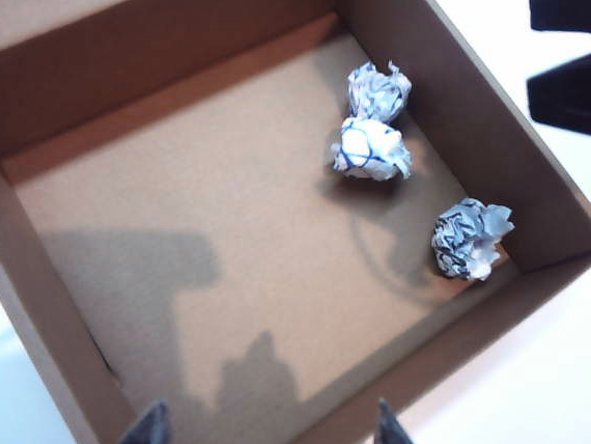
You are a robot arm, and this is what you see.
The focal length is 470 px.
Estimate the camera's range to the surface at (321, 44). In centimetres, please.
The depth is 27.1cm.

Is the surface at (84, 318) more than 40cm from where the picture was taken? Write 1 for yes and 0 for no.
0

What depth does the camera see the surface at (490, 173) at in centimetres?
It's roughly 23.0cm from the lens.

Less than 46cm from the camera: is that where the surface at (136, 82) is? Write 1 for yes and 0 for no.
1

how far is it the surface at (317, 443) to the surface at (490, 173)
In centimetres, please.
About 14.9cm, straight-line.

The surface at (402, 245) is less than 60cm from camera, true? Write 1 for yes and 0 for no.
1

